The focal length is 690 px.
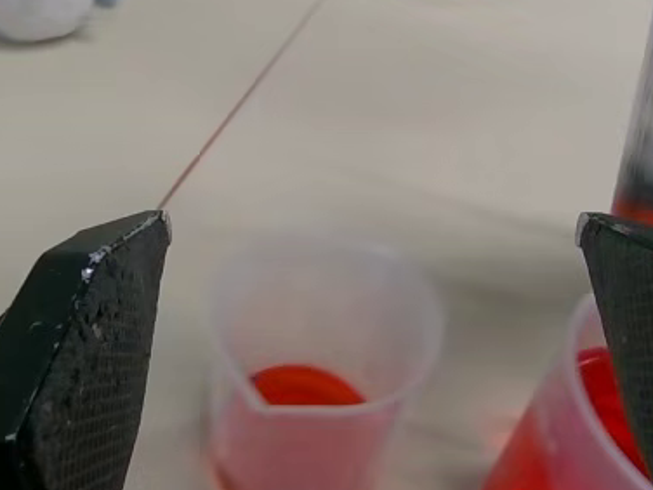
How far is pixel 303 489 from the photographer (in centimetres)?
23.9

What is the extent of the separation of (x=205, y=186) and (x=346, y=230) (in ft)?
0.27

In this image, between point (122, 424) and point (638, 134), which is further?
point (638, 134)

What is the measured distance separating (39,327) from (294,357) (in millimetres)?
211

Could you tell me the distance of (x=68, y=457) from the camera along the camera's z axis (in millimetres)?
65

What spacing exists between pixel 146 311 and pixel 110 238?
0.043 feet

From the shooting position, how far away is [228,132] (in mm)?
413

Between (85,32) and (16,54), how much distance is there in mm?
53

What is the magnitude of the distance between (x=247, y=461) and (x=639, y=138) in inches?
6.32

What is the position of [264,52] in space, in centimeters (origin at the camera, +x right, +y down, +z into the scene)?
(-4.5, -13.9, 48.7)

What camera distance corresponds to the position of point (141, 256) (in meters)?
0.09

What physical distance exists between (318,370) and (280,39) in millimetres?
308

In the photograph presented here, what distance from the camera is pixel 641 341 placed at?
8.6 cm

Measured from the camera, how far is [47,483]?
62mm

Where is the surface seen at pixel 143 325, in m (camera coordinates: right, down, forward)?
(-0.024, 0.010, 0.090)

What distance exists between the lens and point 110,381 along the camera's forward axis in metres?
0.08

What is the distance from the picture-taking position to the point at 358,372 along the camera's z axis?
274 mm

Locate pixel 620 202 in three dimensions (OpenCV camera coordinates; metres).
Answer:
(0.077, -0.011, 0.180)

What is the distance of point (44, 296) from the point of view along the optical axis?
7.0cm
